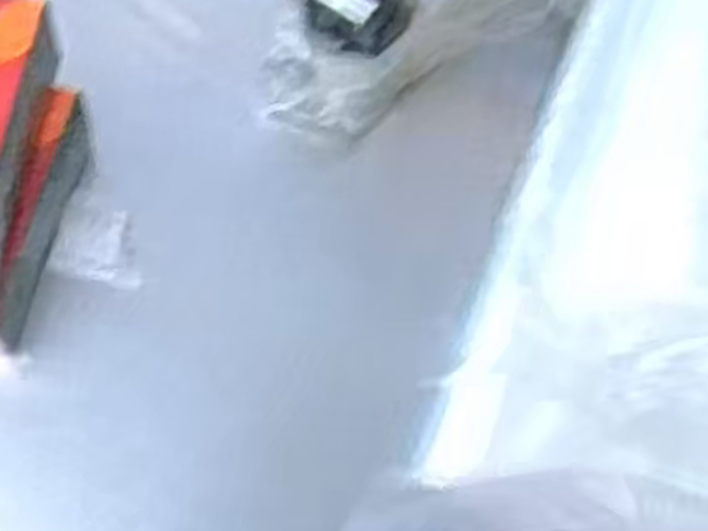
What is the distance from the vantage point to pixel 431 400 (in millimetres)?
503

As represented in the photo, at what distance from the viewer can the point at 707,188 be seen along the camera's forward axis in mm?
526

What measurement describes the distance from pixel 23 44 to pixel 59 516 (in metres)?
0.204

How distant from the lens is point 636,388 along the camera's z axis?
0.453 metres

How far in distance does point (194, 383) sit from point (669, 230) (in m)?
0.221

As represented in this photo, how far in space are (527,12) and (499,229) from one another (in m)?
0.103

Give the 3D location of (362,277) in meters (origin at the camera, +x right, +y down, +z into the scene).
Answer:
(0.002, 0.006, 0.523)

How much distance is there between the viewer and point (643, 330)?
0.499 meters

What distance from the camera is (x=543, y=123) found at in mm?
542

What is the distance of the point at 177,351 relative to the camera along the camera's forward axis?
51.1 centimetres

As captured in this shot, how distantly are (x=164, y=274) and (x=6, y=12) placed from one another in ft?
0.493

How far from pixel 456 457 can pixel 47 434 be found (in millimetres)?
178

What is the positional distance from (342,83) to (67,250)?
146 millimetres

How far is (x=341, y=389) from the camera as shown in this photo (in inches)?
20.03

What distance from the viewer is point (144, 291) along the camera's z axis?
20.30 inches

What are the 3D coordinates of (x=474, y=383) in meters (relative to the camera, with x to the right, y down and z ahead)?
(0.050, 0.051, 0.502)

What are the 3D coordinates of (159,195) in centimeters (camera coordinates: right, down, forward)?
(-9.3, -3.3, 52.7)

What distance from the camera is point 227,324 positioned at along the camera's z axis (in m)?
0.517
